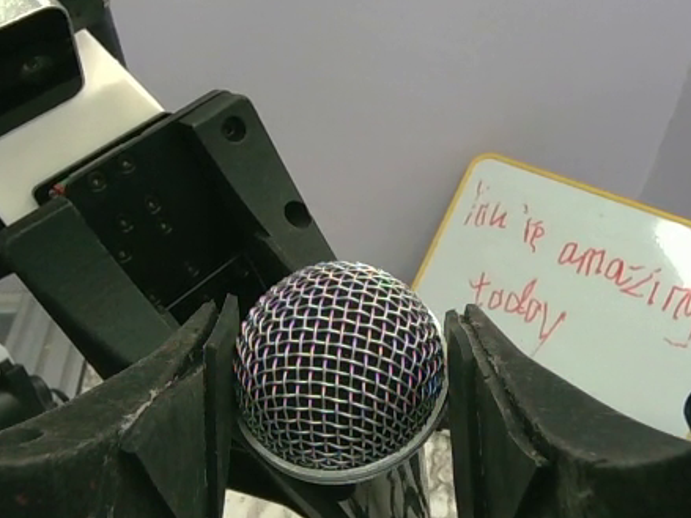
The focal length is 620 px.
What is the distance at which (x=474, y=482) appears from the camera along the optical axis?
10.3 cm

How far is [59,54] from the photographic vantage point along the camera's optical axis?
0.540ft

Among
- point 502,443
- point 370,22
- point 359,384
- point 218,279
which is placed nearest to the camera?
point 502,443

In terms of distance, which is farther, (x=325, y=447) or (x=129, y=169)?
(x=129, y=169)

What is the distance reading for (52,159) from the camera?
7.09 inches

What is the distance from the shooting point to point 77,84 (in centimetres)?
17.8

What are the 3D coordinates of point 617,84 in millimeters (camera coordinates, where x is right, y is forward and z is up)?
(350, 766, 224)

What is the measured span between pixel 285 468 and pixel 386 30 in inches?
24.82

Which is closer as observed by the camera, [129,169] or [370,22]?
[129,169]

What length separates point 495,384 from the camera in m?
0.09

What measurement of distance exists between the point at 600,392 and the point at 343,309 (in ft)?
2.02

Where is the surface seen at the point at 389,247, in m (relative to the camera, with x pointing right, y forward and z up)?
(0.061, 0.851, 0.016)

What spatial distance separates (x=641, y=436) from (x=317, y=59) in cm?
66.9

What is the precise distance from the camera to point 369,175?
0.78 metres

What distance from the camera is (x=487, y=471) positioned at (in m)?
0.09

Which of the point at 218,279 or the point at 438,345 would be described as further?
the point at 218,279

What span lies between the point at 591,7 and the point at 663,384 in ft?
1.44

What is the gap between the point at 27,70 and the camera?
0.16 meters

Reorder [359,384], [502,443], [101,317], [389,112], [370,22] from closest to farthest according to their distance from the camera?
[502,443]
[359,384]
[101,317]
[370,22]
[389,112]

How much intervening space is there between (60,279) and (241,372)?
0.07 meters

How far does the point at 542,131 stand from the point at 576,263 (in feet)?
0.63

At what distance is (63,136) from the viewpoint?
0.18 meters

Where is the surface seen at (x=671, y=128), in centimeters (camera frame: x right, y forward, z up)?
(44.6, 81.3, 17.9)
